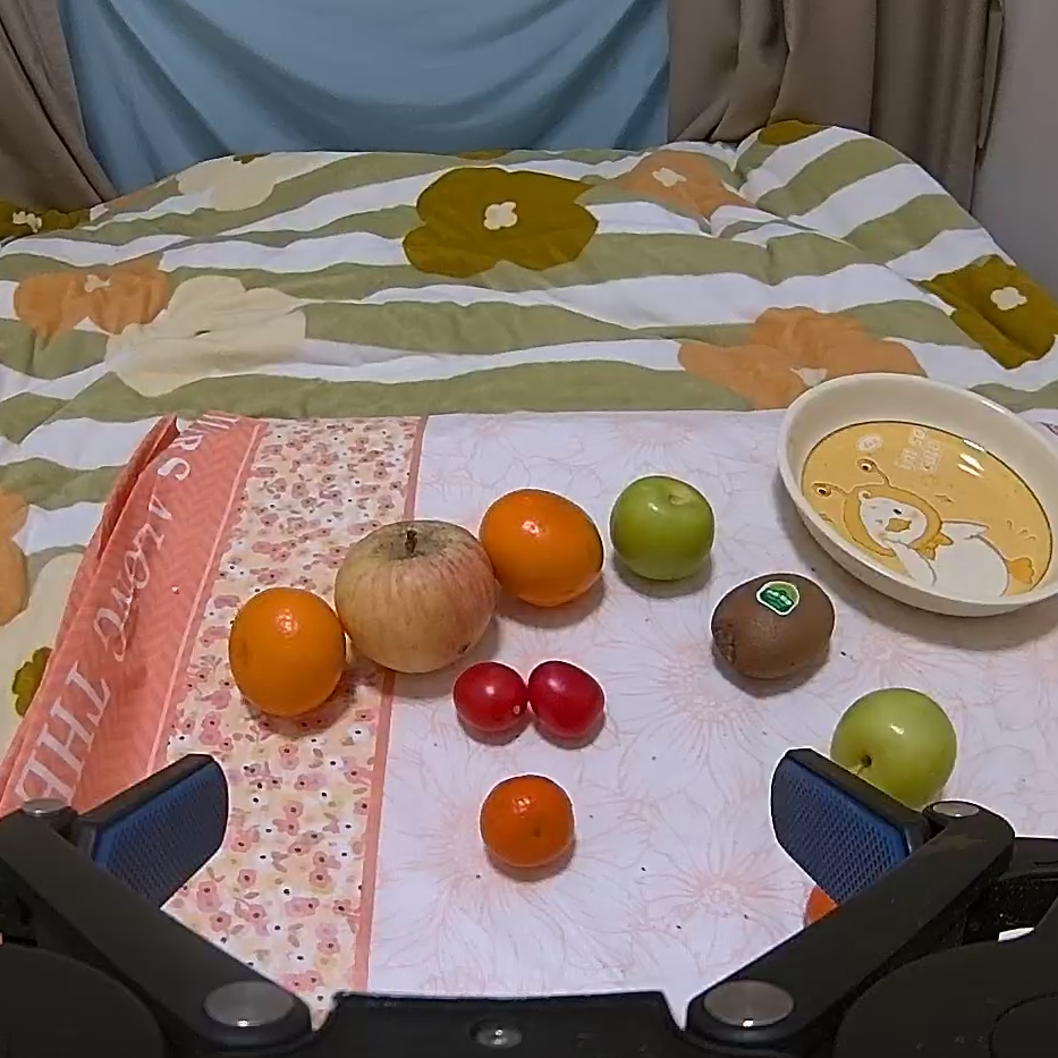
### Teleop here, how wide is the small orange near (527,822) so I can set the jaws?
The small orange near (527,822): about 3.6cm.

### distance from camera to the orange fruit near (541,541)?
The camera is 39.6cm from the orange fruit near (541,541).

